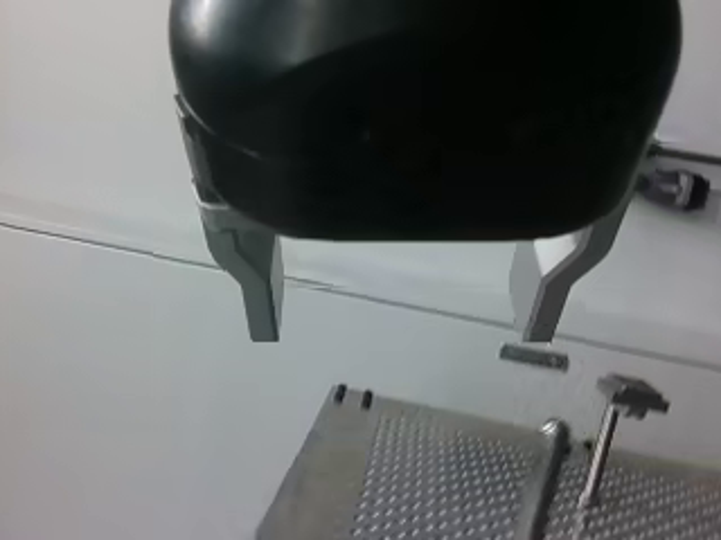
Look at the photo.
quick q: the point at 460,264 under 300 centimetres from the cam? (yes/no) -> yes
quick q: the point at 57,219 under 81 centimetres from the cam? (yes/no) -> no
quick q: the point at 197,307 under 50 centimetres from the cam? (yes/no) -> no
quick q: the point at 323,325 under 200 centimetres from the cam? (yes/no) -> yes
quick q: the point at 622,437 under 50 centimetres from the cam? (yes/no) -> no
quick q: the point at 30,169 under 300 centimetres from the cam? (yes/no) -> yes
